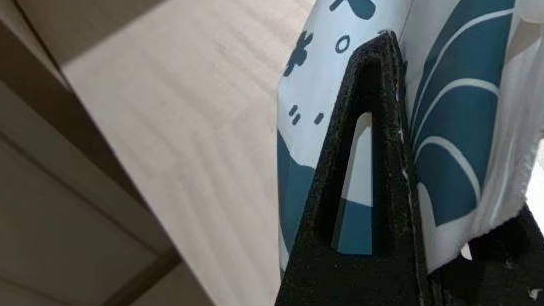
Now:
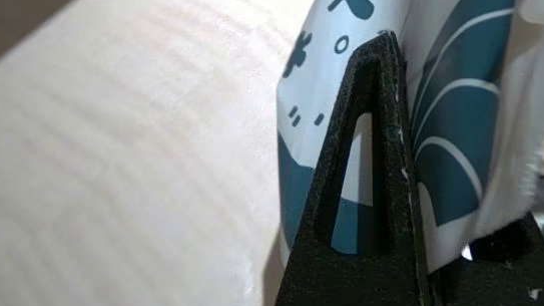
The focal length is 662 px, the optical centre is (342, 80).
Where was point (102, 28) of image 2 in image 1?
out of view
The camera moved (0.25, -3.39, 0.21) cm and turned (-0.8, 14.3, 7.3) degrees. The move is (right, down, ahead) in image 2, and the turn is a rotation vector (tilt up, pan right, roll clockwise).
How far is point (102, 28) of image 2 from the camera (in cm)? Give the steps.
Match in image 1: out of view, so can't triangulate
Depth ≈ 31.0 cm
